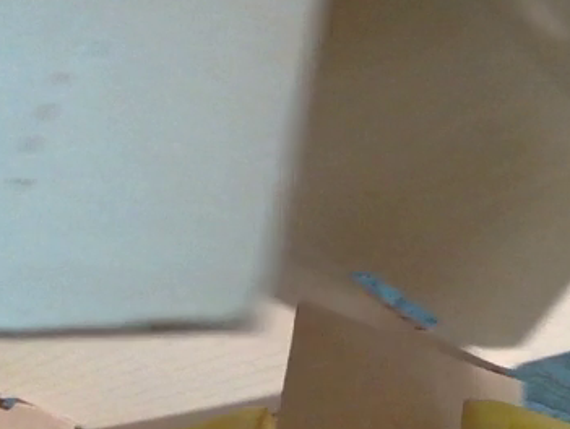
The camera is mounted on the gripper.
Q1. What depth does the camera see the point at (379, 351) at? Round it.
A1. 4 in

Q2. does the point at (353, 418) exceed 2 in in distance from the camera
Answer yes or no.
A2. yes

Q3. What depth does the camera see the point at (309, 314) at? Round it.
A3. 4 in

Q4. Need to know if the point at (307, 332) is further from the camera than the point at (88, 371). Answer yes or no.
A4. no

